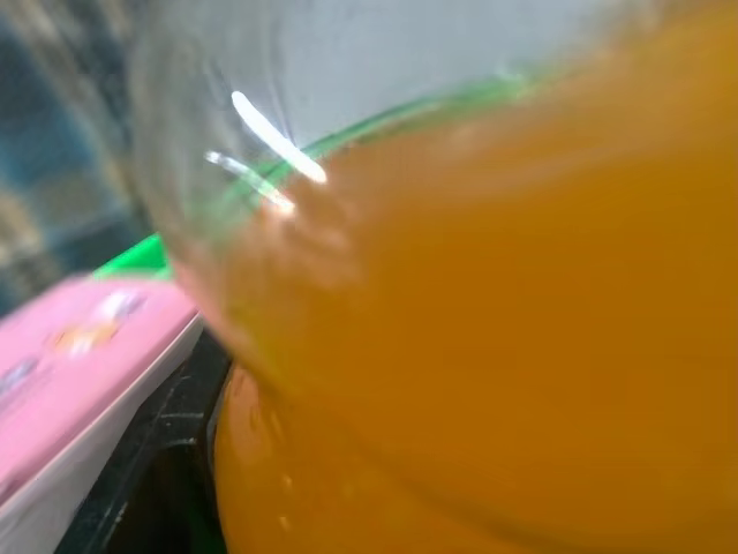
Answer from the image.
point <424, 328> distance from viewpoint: 7.9 cm
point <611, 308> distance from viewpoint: 8.4 cm
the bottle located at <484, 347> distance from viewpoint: 7.5 cm
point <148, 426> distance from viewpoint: 7.0 cm
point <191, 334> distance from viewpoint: 7.0 cm
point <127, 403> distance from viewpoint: 6.6 cm
